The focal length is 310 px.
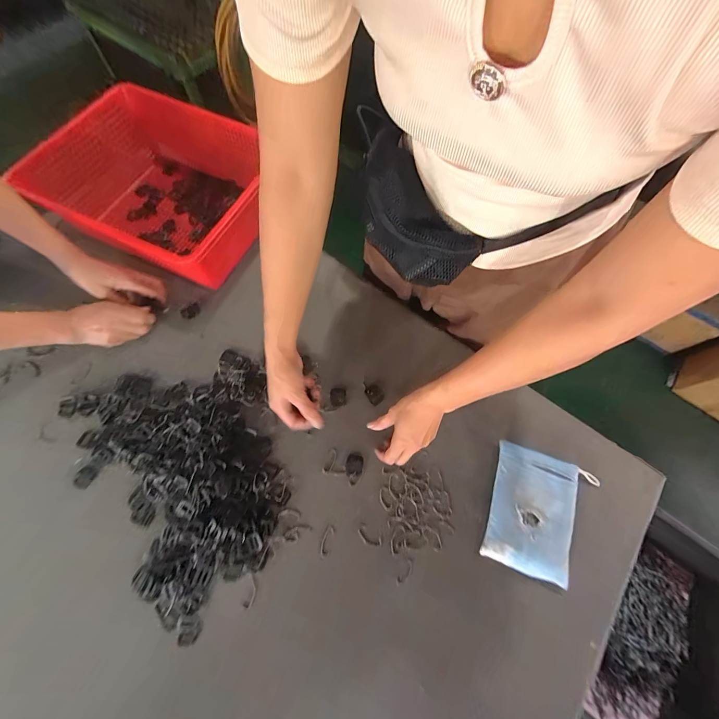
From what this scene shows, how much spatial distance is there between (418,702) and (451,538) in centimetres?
18.5

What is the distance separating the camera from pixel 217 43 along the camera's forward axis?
1.034 m

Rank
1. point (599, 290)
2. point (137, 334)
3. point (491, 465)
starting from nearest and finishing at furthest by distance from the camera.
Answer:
point (599, 290) < point (491, 465) < point (137, 334)

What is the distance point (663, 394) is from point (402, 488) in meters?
1.331

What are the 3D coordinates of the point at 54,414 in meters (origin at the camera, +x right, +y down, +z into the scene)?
(-0.485, 0.088, 0.490)

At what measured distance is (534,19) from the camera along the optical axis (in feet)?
0.469

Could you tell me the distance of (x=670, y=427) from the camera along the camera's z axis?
116.1 centimetres

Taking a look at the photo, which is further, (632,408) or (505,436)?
(632,408)

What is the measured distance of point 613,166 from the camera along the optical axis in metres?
0.183

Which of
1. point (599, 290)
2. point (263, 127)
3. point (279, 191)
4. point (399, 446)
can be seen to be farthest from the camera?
point (399, 446)

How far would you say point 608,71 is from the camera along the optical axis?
137 mm

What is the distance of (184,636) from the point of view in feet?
1.292

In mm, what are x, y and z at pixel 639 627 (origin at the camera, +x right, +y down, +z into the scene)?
(455, 435, 501)

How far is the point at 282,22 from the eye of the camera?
0.654 ft

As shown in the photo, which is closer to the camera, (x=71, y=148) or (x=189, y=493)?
(x=189, y=493)

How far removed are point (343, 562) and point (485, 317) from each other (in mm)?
427

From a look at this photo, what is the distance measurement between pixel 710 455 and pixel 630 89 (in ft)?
5.176

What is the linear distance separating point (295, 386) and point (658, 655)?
0.702 metres

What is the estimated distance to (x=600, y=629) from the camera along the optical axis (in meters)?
0.412

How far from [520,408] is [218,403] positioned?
19.32 inches

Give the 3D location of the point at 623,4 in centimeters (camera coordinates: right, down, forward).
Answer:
(10.2, -13.7, 11.9)

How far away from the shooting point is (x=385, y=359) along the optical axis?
0.549m

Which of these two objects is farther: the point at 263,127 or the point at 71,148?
the point at 71,148
